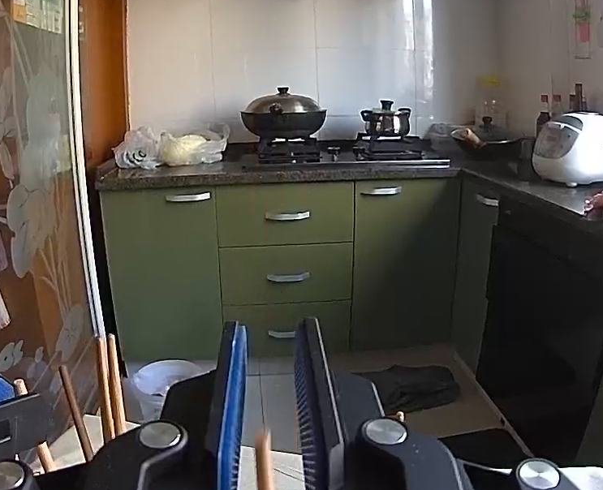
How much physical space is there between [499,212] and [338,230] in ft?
1.825

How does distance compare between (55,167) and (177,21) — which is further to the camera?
(177,21)

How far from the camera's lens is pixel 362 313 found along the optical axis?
183.3 centimetres

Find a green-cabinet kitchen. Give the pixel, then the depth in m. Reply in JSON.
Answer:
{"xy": [285, 251], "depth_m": 1.722}

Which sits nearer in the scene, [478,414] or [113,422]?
[113,422]

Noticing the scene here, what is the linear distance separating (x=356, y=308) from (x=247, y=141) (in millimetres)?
845

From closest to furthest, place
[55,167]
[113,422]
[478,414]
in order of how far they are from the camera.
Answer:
[113,422], [55,167], [478,414]

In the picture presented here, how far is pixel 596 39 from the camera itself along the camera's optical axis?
1522mm

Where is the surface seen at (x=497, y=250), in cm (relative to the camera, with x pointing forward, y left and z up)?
(147.2, -60.7, -2.1)

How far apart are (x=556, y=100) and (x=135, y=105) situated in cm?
176.6

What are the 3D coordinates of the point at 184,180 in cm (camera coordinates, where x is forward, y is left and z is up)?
(160.5, 38.3, 21.1)

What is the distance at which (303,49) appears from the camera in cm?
204.2

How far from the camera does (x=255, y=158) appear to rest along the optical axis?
1831mm

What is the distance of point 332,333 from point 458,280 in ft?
1.670

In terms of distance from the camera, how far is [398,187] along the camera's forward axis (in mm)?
1694

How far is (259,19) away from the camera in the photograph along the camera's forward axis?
1987 millimetres

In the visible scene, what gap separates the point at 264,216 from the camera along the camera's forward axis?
167.3 cm

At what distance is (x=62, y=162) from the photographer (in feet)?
4.353
